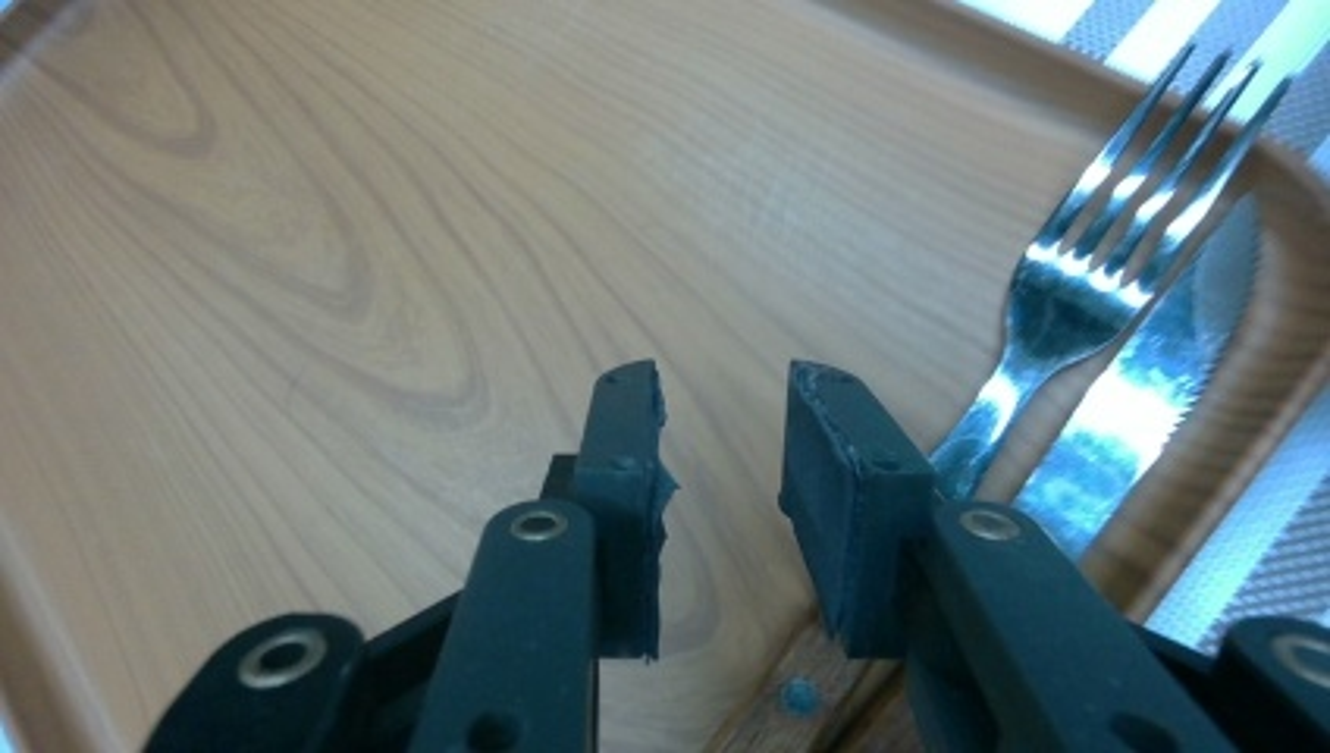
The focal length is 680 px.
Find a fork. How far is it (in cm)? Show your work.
Position in the image: (1077, 296)
Edge pixels: (1038, 230), (1143, 310)
Span in the image = √((1143 - 1038)² + (310 - 230)²) = 132 px
True span ≈ 2.5 cm
Distance = focal length × true span / span in the image = 680 × 2.5 / 132 = 12.9 cm
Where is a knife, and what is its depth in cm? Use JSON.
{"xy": [1146, 387], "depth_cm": 12.8}
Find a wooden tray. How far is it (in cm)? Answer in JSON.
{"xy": [371, 211], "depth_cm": 18.8}
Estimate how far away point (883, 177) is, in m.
0.156
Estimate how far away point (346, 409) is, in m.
0.171
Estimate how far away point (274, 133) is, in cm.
20.8
